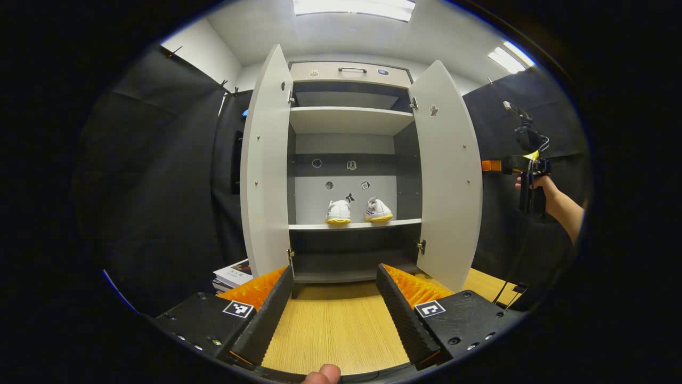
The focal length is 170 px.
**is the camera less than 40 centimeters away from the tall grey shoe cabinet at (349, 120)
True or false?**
False.

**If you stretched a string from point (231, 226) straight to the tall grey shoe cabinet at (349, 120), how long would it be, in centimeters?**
89.3 centimeters.

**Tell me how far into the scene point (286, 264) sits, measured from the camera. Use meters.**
0.427 meters.

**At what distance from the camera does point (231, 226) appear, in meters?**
0.836 meters.

